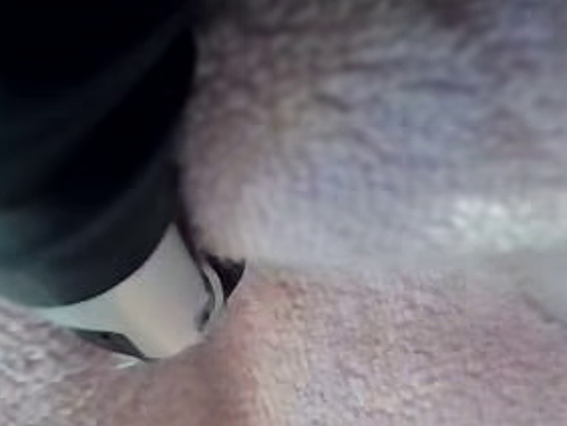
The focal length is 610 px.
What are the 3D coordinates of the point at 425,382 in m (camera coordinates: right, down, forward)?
(0.023, 0.028, 0.101)

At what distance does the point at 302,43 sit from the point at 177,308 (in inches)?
1.42

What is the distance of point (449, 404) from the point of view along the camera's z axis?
0.102 meters

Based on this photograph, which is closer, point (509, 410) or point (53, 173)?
point (53, 173)

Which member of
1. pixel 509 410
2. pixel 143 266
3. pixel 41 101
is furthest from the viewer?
pixel 509 410

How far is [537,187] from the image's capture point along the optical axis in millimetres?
81

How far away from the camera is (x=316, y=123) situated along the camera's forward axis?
0.074 m

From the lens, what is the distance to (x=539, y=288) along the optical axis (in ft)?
0.330

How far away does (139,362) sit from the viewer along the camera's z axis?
0.091 m

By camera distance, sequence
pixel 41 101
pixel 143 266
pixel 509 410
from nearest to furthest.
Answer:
pixel 41 101
pixel 143 266
pixel 509 410

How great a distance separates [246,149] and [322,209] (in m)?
0.013

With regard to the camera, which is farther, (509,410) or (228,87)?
(509,410)

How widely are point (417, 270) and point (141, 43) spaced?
0.056 metres

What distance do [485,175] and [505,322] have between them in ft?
0.112

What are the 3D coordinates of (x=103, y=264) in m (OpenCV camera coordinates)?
(-0.019, 0.006, 0.064)

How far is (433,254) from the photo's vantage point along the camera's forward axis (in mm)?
88

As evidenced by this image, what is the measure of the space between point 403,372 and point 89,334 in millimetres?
51

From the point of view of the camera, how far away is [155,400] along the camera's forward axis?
9.2 cm

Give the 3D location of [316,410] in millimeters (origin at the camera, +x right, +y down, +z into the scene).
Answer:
(5, 33, 100)

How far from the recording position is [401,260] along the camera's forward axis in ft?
0.292

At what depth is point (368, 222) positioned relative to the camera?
0.081m

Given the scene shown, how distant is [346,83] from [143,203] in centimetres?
2.8
